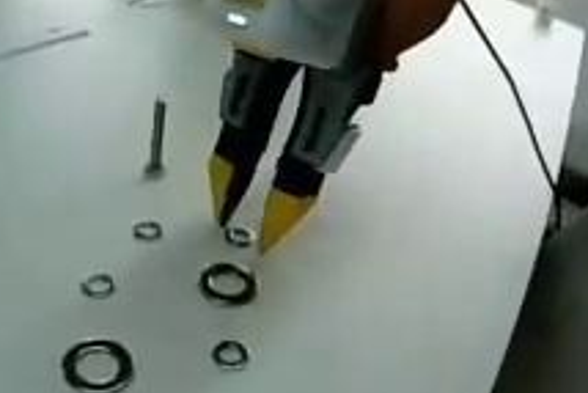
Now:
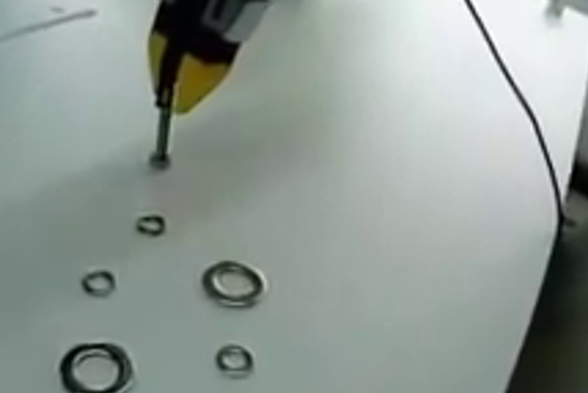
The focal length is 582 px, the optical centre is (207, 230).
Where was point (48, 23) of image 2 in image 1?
[44, 43]
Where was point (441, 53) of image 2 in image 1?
[428, 66]
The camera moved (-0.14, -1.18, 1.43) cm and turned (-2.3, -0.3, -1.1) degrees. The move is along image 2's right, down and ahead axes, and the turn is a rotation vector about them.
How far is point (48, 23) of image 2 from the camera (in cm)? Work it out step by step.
Match in image 1: (44, 43)
Lens distortion: too large to triangulate
Depth ~ 62.8 cm
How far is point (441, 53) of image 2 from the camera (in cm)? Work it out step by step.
Match in image 1: (428, 66)
Lens distortion: too large to triangulate
Depth ~ 76.4 cm
